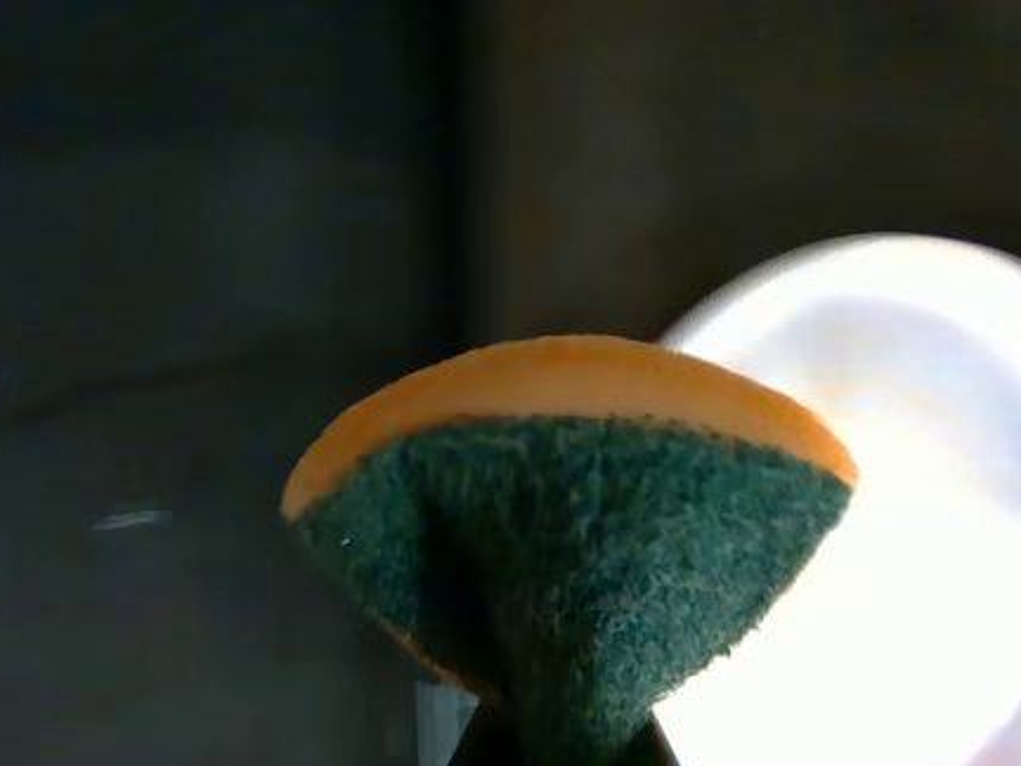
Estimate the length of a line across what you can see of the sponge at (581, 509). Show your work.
Real span ~ 4.1 cm
Endpoints: (437, 365), (723, 651)
Span in the image = sqrt((723 - 437)**2 + (651 - 365)**2) = 404 px
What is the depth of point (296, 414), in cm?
17.3
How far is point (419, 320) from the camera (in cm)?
17.8
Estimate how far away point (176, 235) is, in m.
0.163
